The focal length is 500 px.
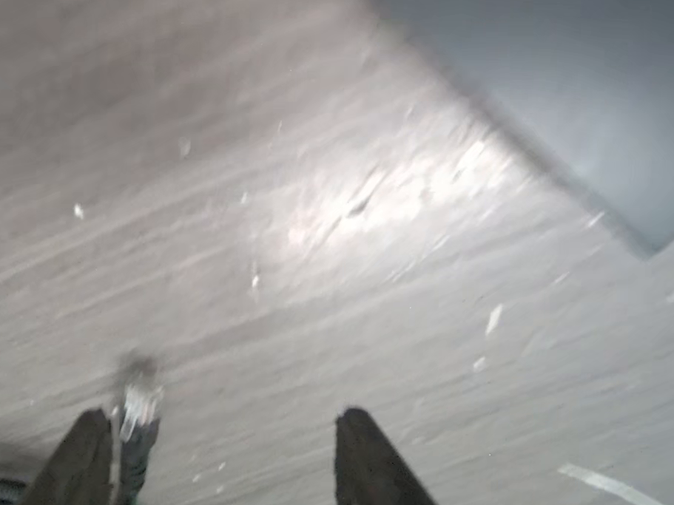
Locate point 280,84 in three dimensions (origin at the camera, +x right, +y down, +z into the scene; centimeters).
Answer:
(-1.5, -4.3, 13.1)

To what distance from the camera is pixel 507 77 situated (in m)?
0.145

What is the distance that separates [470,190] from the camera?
161 millimetres

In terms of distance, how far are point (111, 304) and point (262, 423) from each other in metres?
0.070

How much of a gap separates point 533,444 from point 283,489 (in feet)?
0.307

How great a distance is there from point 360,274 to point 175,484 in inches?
4.16

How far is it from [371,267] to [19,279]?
0.111 m

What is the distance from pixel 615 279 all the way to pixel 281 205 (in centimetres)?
11.2

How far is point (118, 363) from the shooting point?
0.537 feet

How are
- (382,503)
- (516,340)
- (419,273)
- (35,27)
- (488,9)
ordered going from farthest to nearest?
(516,340) > (419,273) > (488,9) > (35,27) > (382,503)

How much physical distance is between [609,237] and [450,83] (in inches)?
2.92

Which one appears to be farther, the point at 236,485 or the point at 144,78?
the point at 236,485

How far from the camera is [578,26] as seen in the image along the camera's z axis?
142 millimetres

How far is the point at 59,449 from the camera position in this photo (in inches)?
3.06

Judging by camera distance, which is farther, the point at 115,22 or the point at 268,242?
the point at 268,242

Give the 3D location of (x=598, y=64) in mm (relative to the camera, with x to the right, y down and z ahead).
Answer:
(69, -49, 149)

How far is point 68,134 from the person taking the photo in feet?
0.403

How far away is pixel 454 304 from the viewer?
0.181 m

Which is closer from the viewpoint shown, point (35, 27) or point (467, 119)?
point (35, 27)

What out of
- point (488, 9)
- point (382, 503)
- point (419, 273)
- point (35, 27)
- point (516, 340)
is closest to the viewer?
point (382, 503)

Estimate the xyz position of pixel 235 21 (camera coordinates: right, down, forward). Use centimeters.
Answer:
(-2.6, -5.6, 12.0)

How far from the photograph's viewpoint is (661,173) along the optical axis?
17.0cm

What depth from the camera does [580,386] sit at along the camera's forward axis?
0.691 ft
